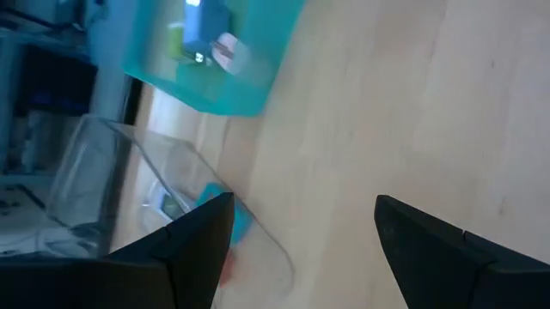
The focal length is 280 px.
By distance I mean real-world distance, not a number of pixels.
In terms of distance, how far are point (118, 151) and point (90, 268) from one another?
0.43 metres

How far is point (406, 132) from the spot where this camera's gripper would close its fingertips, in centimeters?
13.6

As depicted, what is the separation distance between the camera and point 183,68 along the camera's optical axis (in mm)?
363

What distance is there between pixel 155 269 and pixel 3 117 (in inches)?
123.64

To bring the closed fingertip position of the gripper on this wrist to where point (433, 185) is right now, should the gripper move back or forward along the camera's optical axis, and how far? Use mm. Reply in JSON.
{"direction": "forward", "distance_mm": 85}

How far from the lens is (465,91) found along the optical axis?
0.19 metres

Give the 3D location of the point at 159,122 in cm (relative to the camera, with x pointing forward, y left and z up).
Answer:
(38.8, 16.5, 4.9)

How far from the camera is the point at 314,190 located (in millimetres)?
247

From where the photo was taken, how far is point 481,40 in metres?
0.19

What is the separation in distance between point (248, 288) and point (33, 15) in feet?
12.74

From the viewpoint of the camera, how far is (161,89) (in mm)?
278

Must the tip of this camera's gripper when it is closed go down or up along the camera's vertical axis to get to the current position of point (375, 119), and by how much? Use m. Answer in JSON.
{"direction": "up", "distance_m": 0.049}

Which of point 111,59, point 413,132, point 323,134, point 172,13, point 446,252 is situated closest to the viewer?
point 446,252

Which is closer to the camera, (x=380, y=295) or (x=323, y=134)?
(x=380, y=295)

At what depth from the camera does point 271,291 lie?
0.860 ft

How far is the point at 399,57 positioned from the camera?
0.21 m

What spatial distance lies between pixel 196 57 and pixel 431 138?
273mm

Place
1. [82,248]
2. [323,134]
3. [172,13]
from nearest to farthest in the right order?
[323,134] → [172,13] → [82,248]

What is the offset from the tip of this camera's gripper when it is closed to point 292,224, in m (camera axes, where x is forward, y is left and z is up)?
(0.146, -0.004, -0.043)

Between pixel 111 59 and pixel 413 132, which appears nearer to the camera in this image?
pixel 413 132

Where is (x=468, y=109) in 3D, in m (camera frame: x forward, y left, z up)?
(0.187, -0.130, 0.033)

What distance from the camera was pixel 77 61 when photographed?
2.46 meters

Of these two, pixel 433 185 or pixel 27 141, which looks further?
pixel 27 141

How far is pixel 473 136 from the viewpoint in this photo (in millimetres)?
184

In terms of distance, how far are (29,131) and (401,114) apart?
3330mm

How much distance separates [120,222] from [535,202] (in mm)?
476

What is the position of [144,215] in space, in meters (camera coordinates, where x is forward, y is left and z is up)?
(0.389, 0.186, -0.081)
